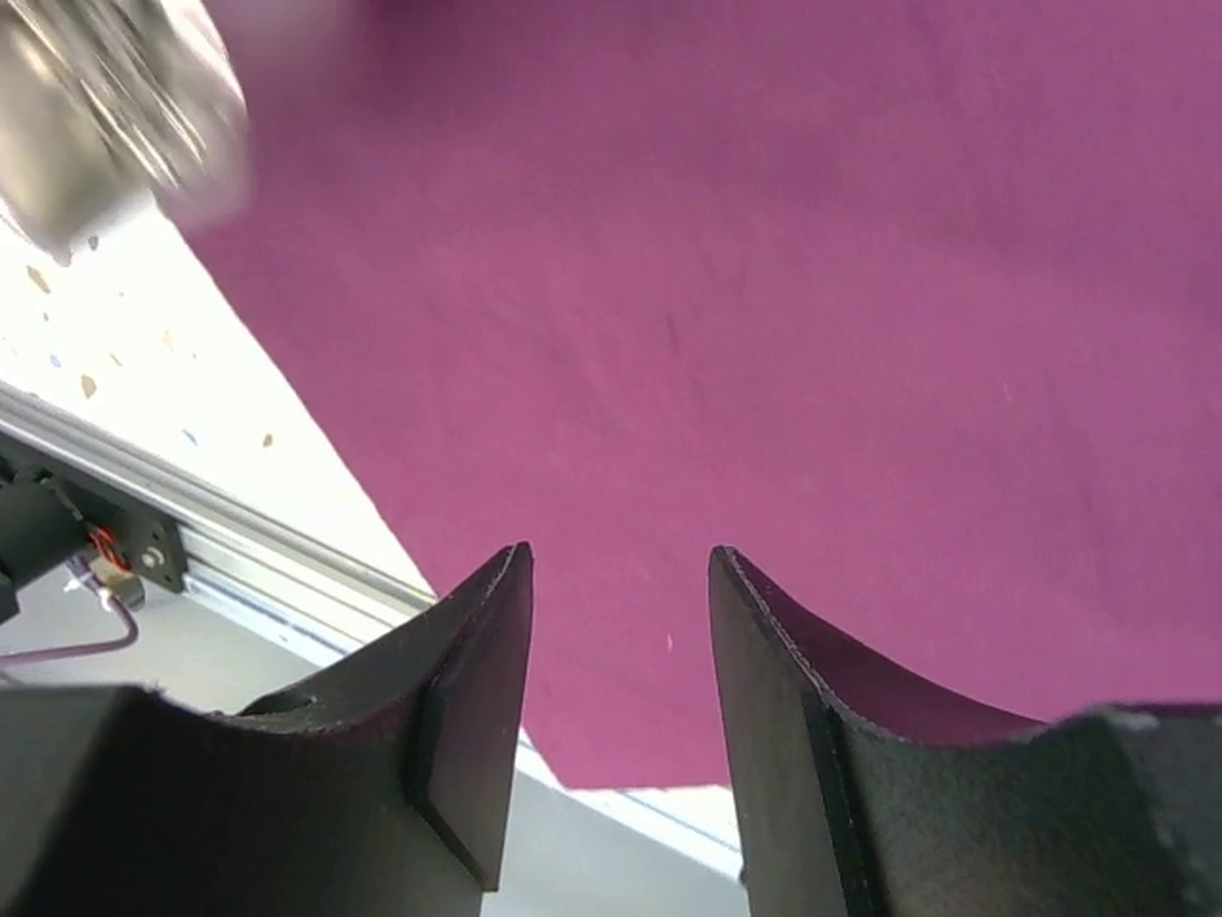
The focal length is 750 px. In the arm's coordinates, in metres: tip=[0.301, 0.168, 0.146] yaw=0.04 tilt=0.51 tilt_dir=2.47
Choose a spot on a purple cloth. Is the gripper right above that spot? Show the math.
Purple cloth: pixel (829, 287)
Where the gripper would land: (779, 332)
Error right in the image ~ 0.015 m
Error up in the image ~ 0.017 m
Image right, in the arm's axes = (cos(yaw), sin(yaw)) = (cos(0.04), sin(0.04)) = (0.999, 0.040)
Image up, in the arm's axes = (-sin(yaw), cos(yaw)) = (-0.040, 0.999)
Move = error right * image right + error up * image up = 0.015 * (0.999, 0.040) + 0.017 * (-0.040, 0.999) = (0.014, 0.018) m
Target = tip + move = (0.301, 0.168) + (0.014, 0.018) = (0.315, 0.186) m
Length of the move = sqrt(0.014**2 + 0.018**2) = 0.023 m
Lined up (within 0.02 m)? 0.023 >= 0.02, so no
